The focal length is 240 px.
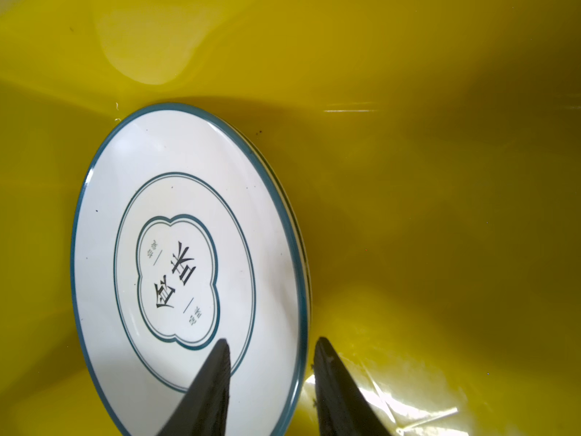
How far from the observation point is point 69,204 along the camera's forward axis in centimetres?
17.9

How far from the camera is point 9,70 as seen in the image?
0.412ft

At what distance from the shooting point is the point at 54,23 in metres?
0.088

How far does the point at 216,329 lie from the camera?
138mm

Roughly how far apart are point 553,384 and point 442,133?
0.094 meters

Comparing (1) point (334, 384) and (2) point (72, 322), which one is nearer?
(1) point (334, 384)

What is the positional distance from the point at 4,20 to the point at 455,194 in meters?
0.193

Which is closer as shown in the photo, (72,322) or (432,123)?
(432,123)

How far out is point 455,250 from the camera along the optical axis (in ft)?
0.347

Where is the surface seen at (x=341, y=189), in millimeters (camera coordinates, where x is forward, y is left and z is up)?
(122, -24, 13)

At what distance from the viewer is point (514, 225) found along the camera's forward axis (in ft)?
0.321

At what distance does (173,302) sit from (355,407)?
0.130 m

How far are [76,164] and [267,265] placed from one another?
178mm

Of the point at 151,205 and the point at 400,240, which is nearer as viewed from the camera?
the point at 400,240

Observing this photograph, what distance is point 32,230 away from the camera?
6.40 inches

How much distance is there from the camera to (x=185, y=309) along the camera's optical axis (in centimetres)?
15.0

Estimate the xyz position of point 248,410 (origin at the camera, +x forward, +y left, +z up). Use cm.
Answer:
(11.9, 2.1, -8.8)

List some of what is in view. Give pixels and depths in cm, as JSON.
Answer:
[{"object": "white green-rimmed plate", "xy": [179, 264], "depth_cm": 15.2}]
